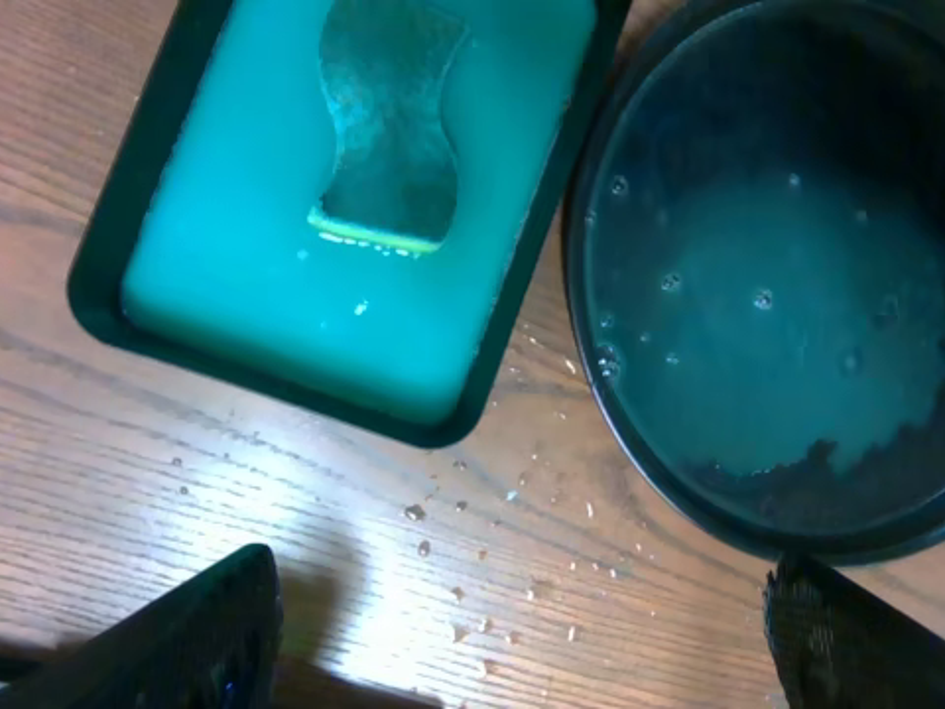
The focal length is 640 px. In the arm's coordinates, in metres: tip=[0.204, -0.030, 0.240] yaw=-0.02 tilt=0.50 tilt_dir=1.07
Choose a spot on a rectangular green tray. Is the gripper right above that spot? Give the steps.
Rectangular green tray: pixel (111, 237)
Spot straight below the gripper: (404, 411)
Offset right in the picture ≈ -0.132 m
Offset up in the picture ≈ 0.081 m
Picture right, in the arm's axes = (cos(yaw), sin(yaw)) = (cos(-0.02), sin(-0.02)) = (1.000, -0.020)
Picture up, in the arm's axes = (-sin(yaw), cos(yaw)) = (0.020, 1.000)
Move = offset right * picture right + offset up * picture up = -0.132 * (1.000, -0.020) + 0.081 * (0.020, 1.000) = (-0.130, 0.084) m
Goal = tip + move = (0.204, -0.030) + (-0.130, 0.084) = (0.074, 0.054) m
Distance to move = sqrt((-0.130)^2 + 0.084^2) = 0.155 m
Lined up (within 0.02 m)? 0.155 >= 0.02, so no
